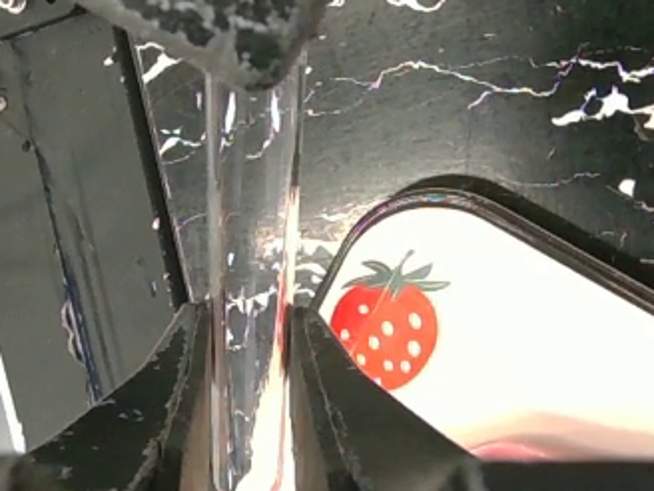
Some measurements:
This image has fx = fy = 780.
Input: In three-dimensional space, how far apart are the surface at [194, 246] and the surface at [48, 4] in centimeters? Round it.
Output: 13 cm
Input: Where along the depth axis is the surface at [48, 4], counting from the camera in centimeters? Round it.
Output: 35 cm
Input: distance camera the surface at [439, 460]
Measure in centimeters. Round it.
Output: 8 cm
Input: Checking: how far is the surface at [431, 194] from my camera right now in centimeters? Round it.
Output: 30 cm
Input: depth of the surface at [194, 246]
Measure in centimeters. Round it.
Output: 37 cm
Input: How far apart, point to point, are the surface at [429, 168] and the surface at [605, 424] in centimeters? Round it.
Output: 12 cm
